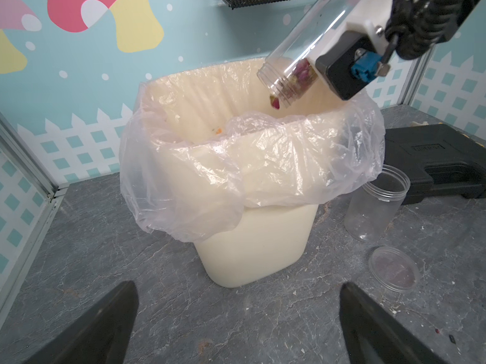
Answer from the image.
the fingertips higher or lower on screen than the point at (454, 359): higher
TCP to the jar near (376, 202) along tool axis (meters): 0.205
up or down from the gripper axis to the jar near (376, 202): down
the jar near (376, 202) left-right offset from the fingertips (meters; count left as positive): -0.213
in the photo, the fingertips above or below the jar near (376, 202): below
